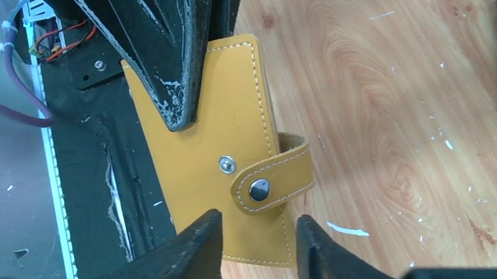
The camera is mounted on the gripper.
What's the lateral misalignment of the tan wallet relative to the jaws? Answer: 0.011 m to the left
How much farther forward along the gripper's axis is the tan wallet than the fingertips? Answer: 0.024 m
